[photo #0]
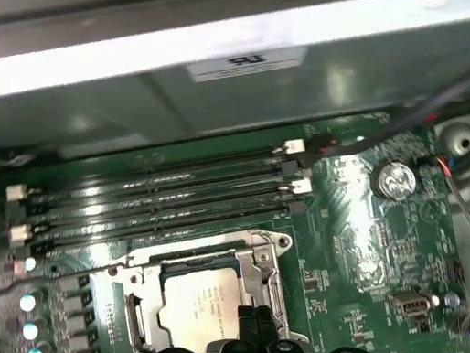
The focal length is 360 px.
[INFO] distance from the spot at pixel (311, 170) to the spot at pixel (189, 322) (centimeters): 10.4
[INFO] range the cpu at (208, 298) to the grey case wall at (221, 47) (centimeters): 16.1
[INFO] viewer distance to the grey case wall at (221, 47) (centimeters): 5.3
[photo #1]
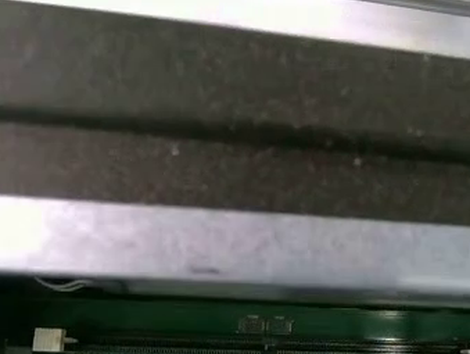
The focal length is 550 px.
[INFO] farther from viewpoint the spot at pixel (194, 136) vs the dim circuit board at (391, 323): dim circuit board at (391, 323)
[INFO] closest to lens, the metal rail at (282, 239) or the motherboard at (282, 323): metal rail
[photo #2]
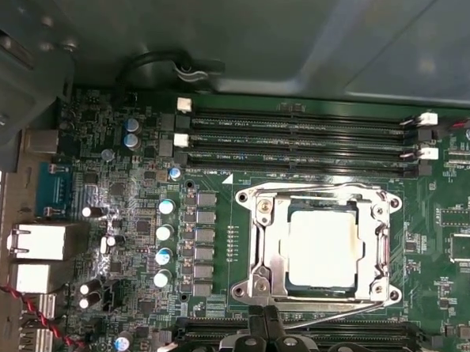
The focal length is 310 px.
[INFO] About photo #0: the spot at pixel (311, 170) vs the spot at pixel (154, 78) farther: spot at pixel (311, 170)
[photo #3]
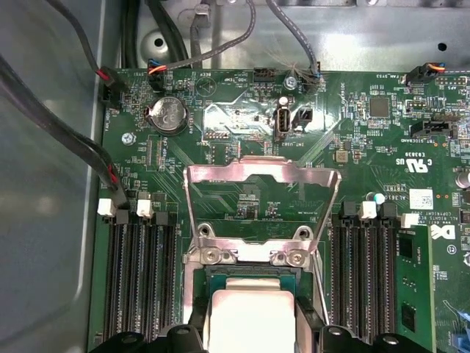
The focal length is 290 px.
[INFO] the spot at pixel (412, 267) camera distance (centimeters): 14.0
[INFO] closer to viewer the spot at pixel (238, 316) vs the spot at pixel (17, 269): spot at pixel (17, 269)
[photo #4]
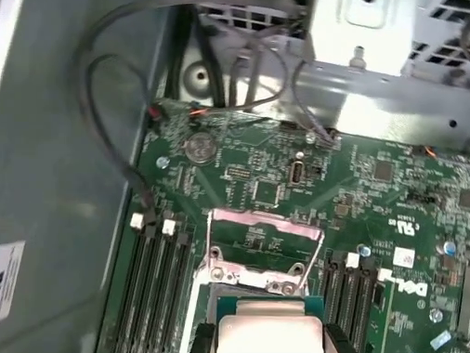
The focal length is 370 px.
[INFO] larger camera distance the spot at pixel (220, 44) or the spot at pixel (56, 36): spot at pixel (220, 44)
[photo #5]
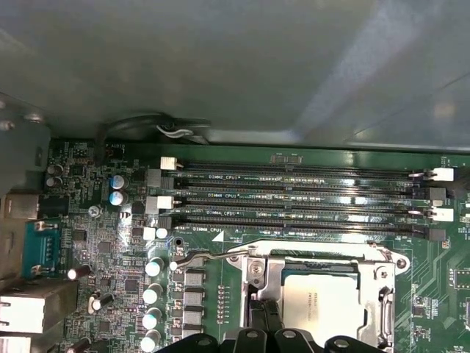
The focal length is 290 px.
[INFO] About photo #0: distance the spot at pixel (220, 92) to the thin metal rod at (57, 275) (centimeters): 14.6
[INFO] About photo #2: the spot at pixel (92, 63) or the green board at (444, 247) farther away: green board at (444, 247)
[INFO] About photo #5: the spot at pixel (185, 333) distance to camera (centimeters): 15.7
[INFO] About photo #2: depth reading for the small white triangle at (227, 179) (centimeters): 18.9
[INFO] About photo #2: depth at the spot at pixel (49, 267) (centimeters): 15.5
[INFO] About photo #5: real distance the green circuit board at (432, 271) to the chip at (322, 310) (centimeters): 6.8
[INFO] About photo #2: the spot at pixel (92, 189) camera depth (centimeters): 18.6
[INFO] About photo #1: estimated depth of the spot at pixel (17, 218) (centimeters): 3.7
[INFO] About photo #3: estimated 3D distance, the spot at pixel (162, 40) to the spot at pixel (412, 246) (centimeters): 19.2
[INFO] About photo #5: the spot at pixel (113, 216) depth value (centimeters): 16.7
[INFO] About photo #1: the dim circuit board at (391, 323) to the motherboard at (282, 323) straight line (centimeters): 3.8
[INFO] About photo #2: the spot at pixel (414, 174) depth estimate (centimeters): 18.0
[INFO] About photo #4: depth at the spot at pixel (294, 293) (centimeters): 23.0
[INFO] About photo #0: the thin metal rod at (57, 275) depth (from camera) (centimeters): 19.8
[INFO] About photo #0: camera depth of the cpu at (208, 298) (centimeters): 19.0
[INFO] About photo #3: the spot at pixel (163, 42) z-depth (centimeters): 19.2
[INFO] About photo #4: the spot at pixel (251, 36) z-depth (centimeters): 26.7
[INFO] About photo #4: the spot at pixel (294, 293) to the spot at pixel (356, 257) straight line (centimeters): 4.5
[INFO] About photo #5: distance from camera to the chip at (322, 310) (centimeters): 15.4
